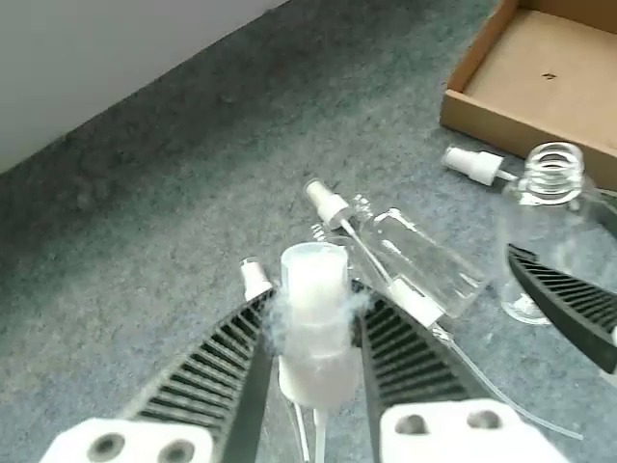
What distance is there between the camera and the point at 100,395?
0.323 meters

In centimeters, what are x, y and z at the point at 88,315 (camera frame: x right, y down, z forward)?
(-17.6, 6.9, 35.0)

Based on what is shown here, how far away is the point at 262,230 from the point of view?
35.6cm

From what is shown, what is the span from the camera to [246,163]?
0.384 meters

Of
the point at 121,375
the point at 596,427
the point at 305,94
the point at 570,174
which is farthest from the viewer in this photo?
the point at 305,94

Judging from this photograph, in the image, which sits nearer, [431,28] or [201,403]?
[201,403]

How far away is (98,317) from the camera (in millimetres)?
348

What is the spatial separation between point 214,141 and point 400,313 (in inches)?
12.67

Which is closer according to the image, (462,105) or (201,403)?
(201,403)

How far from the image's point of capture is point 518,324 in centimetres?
29.8

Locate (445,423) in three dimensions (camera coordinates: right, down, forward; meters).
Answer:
(0.023, 0.033, 0.075)

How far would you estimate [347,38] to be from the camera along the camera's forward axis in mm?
419

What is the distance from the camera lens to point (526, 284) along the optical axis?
19.6 centimetres

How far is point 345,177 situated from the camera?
1.191 ft

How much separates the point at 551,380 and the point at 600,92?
234 mm

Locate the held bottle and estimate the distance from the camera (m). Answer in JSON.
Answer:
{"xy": [544, 222], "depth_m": 0.203}

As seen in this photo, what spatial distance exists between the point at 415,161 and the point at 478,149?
5.1cm

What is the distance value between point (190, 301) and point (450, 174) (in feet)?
0.754
